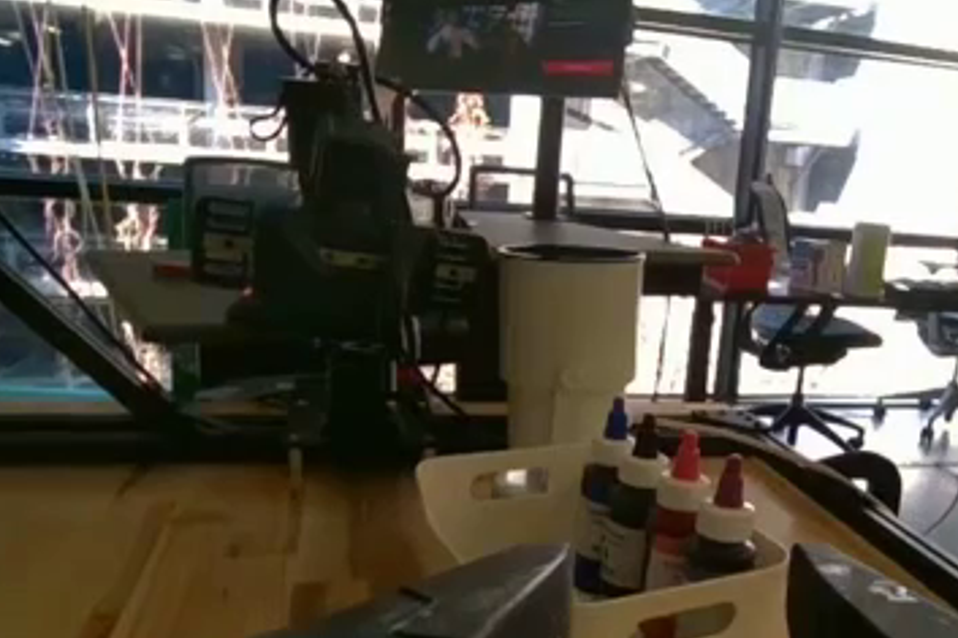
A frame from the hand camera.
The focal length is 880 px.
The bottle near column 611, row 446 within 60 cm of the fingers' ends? yes
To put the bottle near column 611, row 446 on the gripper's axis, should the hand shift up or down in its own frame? down
